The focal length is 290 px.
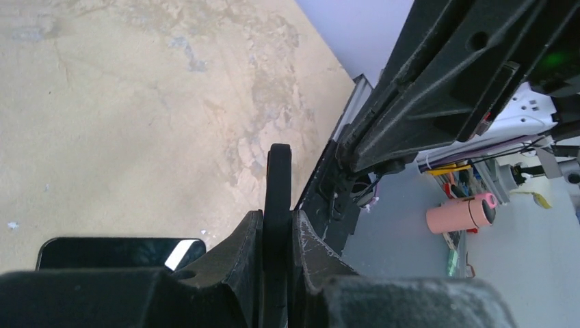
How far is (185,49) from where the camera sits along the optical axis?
1.314 feet

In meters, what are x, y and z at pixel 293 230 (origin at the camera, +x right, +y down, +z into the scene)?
(0.000, 0.024, 0.111)

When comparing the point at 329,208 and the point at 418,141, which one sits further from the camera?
the point at 329,208

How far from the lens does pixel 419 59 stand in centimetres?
14.6

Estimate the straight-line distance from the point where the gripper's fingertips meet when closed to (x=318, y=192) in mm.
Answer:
352

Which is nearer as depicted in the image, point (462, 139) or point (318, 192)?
point (462, 139)

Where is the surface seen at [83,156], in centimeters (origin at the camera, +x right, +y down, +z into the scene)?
(-20.4, -1.0, 28.1)

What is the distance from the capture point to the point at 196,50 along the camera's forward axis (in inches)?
16.27

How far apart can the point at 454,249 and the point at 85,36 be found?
90.4 centimetres

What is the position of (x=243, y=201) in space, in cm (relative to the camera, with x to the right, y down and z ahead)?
(-6.8, 4.6, 39.5)

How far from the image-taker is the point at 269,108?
0.483 meters

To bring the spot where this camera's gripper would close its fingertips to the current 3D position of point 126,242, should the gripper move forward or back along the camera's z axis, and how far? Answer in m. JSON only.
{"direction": "forward", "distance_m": 0.129}

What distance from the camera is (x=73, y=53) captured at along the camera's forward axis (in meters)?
0.302

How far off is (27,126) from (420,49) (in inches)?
12.66

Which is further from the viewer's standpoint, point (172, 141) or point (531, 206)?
point (531, 206)

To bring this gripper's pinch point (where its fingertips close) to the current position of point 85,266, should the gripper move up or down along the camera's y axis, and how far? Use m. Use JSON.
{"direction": "down", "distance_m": 0.061}

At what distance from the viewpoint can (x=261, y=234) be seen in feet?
0.381

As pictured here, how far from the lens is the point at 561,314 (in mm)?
2101

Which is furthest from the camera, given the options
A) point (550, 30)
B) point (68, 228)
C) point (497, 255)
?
point (497, 255)

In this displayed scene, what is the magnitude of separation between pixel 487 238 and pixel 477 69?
10.744 ft

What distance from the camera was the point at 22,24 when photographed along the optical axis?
278mm

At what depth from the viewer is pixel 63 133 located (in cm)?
27.5

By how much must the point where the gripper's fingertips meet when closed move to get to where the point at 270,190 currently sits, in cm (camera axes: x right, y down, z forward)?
(-0.3, -1.4, -1.1)

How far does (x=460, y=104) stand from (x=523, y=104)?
1.193ft

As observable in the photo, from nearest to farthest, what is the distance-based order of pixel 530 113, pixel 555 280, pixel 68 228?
pixel 68 228
pixel 530 113
pixel 555 280

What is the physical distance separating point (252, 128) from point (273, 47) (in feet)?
0.618

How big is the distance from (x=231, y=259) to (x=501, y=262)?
3.222 metres
